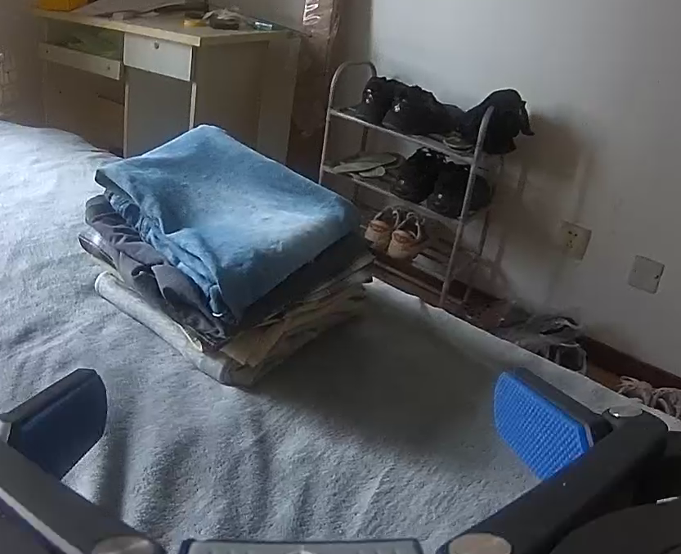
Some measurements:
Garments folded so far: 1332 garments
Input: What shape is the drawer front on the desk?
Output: The drawer front is rectangular.
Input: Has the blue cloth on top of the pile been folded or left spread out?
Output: It's folded.
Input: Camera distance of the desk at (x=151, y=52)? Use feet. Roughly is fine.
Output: 5 feet
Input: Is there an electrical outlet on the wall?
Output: Yes, there is.
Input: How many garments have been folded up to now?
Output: So far, 1332 garments have been folded.
